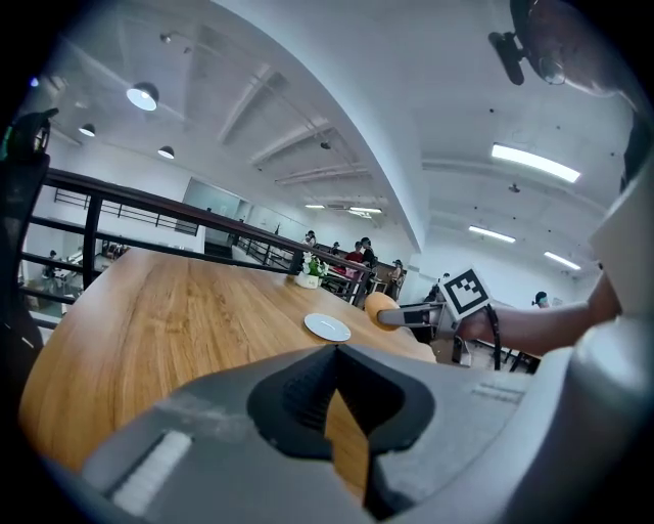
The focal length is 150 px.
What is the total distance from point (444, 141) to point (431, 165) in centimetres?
57.4

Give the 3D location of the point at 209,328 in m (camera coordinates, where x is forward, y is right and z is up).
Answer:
(0.264, -0.252, -0.135)

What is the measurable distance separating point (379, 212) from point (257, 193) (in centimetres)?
481.6

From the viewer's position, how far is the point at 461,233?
13.007 feet

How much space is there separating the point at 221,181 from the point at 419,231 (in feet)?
21.81

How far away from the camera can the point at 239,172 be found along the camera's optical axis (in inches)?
192.33

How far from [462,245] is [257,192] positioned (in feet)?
25.07

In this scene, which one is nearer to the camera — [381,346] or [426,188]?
[381,346]

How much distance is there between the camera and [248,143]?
161.90 inches

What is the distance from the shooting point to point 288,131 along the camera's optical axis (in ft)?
10.64

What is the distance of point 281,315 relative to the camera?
17.80 inches

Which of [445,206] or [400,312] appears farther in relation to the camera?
[445,206]

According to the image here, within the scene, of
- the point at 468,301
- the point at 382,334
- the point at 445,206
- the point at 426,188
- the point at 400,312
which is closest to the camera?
the point at 468,301

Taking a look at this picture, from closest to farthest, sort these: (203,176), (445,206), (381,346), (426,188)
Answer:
(381,346) → (426,188) → (445,206) → (203,176)

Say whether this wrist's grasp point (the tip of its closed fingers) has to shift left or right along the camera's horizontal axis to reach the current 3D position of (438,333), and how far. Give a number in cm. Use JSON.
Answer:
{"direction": "right", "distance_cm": 16.5}

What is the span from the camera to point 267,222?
6.06m

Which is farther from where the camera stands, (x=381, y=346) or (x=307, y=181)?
(x=307, y=181)

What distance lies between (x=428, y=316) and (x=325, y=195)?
650.6 centimetres

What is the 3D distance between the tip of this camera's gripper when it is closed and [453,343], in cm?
22.5

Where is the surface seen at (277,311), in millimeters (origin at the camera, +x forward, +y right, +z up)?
(469, -166, -153)

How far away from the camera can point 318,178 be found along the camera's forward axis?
16.376 feet

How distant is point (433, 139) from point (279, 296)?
342.7cm

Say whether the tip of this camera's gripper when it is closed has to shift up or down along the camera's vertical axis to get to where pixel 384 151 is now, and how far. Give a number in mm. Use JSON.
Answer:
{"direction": "up", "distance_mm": 1407}

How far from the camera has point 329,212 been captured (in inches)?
244.52

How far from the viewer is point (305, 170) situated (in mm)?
4946

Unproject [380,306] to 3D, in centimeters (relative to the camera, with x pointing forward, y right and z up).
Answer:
(28.6, 9.9, -8.3)

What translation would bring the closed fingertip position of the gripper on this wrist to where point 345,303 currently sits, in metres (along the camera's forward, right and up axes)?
(0.730, 0.084, -0.167)
